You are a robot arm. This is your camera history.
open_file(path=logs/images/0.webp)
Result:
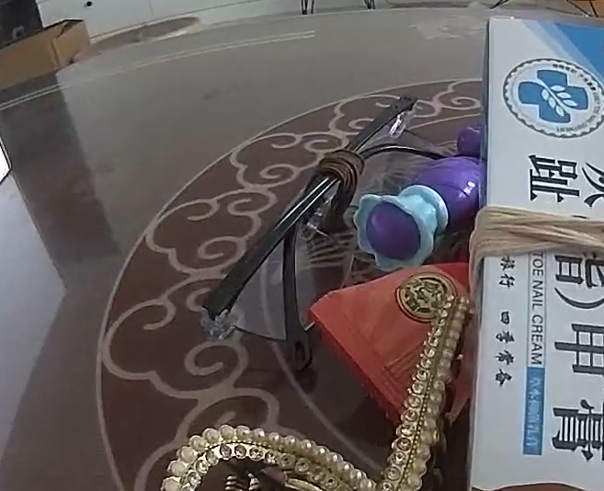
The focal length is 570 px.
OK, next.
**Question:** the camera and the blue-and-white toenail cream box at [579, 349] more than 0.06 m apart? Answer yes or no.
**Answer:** yes

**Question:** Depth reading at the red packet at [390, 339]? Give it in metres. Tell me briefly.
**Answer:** It's roughly 0.130 m from the lens.

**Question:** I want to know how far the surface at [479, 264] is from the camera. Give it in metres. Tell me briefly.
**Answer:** The depth is 0.106 m.

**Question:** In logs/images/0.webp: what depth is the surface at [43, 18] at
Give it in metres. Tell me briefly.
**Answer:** 2.630 m from the camera.

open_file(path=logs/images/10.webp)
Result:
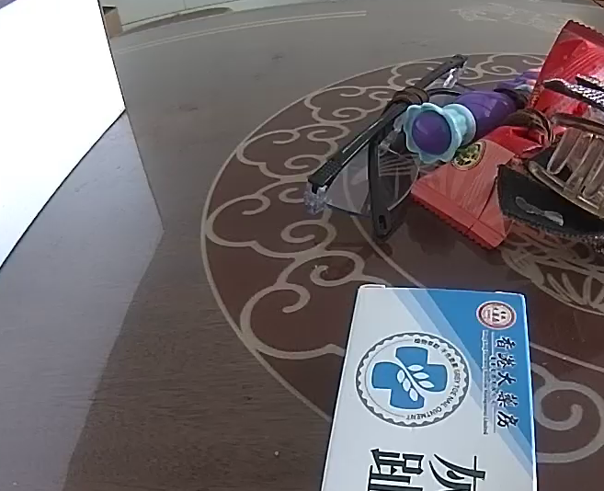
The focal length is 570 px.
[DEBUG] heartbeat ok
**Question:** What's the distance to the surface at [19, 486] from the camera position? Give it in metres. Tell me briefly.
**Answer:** Depth: 0.139 m.

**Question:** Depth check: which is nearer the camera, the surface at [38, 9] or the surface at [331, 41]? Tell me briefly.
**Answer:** The nearer one is the surface at [38, 9].

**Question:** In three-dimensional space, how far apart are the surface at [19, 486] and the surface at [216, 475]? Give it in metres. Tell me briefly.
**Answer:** Roughly 0.063 m in a straight line.

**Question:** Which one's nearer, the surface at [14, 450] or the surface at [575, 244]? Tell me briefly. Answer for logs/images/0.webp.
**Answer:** The surface at [575, 244] is nearer the lens.

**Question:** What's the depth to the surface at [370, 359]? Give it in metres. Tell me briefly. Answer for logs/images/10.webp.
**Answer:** The surface at [370, 359] sits about 0.120 m away.

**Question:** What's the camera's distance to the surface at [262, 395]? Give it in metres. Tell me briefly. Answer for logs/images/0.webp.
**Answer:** About 0.148 m from the camera.

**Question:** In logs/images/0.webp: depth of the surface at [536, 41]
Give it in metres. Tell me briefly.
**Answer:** About 0.127 m from the camera.

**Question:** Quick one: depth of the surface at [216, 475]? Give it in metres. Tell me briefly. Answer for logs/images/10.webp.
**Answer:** Around 0.132 m.

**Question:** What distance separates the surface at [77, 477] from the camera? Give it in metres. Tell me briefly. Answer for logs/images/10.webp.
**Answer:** Roughly 0.139 m.

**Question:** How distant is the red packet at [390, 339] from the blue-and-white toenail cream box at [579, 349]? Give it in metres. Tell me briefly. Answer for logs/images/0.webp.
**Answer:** ~0.049 m

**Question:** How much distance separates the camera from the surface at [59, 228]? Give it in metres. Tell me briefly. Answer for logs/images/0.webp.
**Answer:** 0.246 m, roughly.

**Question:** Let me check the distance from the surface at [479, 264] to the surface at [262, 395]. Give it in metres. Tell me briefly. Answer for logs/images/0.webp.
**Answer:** Estimated: 0.072 m.

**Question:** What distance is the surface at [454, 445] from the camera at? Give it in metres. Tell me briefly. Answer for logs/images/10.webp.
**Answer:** Looks like 0.100 m.

